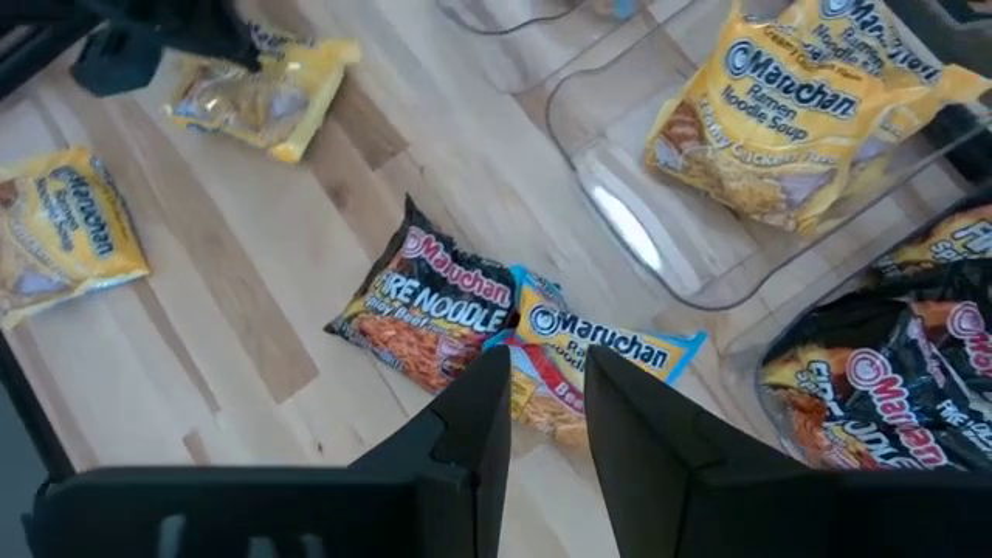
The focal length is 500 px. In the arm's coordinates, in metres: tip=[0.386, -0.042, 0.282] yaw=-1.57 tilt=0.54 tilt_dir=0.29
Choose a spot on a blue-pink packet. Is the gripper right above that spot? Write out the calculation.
Blue-pink packet: pixel (546, 369)
Spot straight below the gripper: (580, 366)
Error right in the picture ≈ -0.022 m
Error up in the picture ≈ -0.002 m
Picture right, in the arm's axes = (cos(yaw), sin(yaw)) = (cos(-1.57), sin(-1.57)) = (0.001, -1.000)
Picture up, in the arm's axes = (-sin(yaw), cos(yaw)) = (1.000, 0.001)
Move = error right × picture right + error up × picture up = -0.022 × (0.001, -1.000) + (-0.002) × (1.000, 0.001) = (-0.002, 0.022) m
Target = tip + move = (0.386, -0.042) + (-0.002, 0.022) = (0.384, -0.020) m
Distance to move = √((-0.002)² + 0.022²) = 0.022 m
Lined up (within 0.02 m)? 0.022 ≥ 0.02, so no
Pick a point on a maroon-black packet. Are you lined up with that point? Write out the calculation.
Maroon-black packet: pixel (427, 303)
Spot straight below the gripper: (580, 366)
Error right in the picture ≈ -0.105 m
Error up in the picture ≈ 0.044 m
Picture right, in the arm's axes = (cos(yaw), sin(yaw)) = (cos(-1.57), sin(-1.57)) = (0.001, -1.000)
Picture up, in the arm's axes = (-sin(yaw), cos(yaw)) = (1.000, 0.001)
Move = error right × picture right + error up × picture up = -0.105 × (0.001, -1.000) + 0.044 × (1.000, 0.001) = (0.044, 0.105) m
Target = tip + move = (0.386, -0.042) + (0.044, 0.105) = (0.430, 0.063) m
Distance to move = √(0.044² + 0.105²) = 0.114 m
Lined up (within 0.02 m)? 0.114 ≥ 0.02, so no
